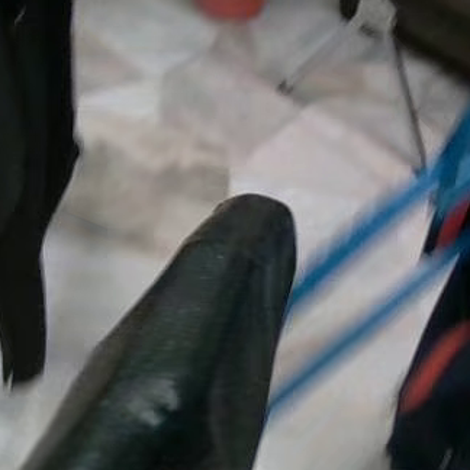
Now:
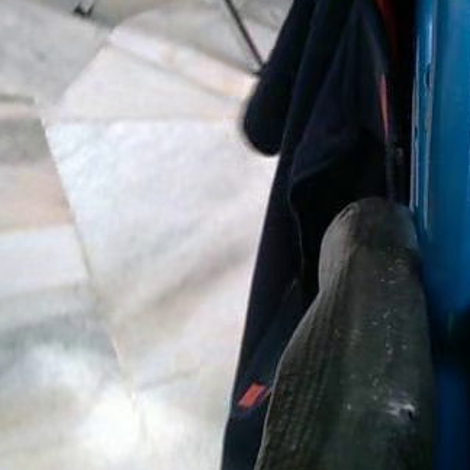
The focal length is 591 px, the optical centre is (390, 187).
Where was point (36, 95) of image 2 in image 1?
[231, 148]
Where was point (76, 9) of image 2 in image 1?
[280, 85]
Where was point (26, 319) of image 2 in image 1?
hidden
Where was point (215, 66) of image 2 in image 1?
[383, 154]
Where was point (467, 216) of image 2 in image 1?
moved
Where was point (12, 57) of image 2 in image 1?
[221, 115]
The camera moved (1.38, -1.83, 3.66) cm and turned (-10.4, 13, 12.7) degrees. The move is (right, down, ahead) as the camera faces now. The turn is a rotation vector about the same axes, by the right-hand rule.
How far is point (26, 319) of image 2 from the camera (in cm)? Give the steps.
Same point in image 1: hidden, so can't triangulate
Estimated depth ~ 84.7 cm
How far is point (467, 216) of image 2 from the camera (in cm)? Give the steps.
Same point in image 1: it moved, so can't triangulate
Estimated depth ~ 7.1 cm
